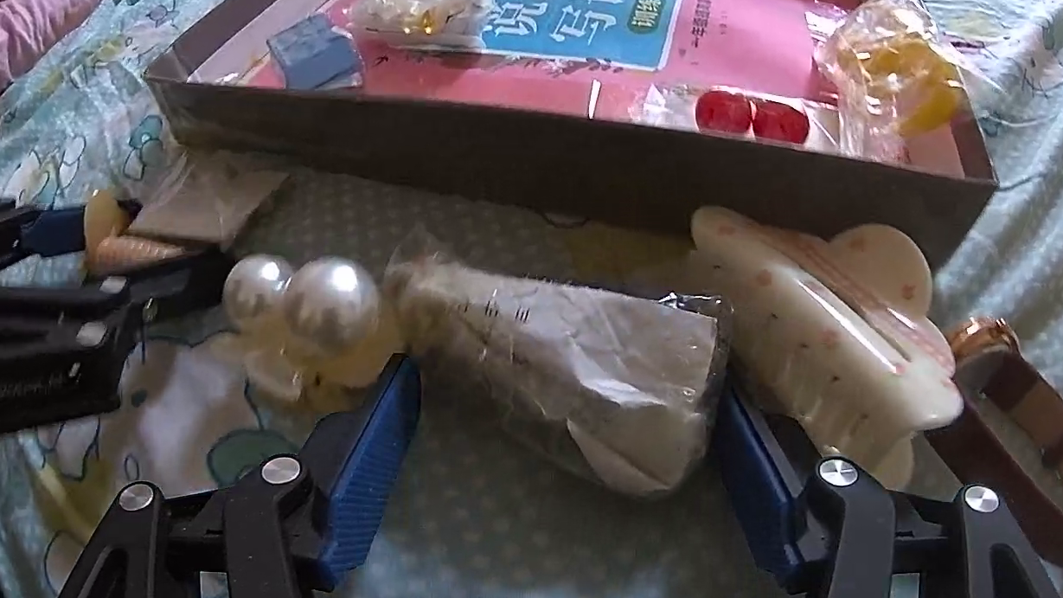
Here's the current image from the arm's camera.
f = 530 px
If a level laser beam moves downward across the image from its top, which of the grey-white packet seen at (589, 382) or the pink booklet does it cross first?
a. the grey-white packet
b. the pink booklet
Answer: b
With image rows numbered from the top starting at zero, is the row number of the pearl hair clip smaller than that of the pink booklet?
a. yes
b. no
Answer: b
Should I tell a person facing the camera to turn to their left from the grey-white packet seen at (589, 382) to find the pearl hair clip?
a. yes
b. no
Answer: b
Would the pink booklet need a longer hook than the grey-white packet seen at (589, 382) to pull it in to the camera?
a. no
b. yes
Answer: b
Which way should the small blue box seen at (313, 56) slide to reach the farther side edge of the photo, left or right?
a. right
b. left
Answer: a
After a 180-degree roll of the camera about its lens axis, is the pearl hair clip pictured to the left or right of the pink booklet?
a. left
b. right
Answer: b
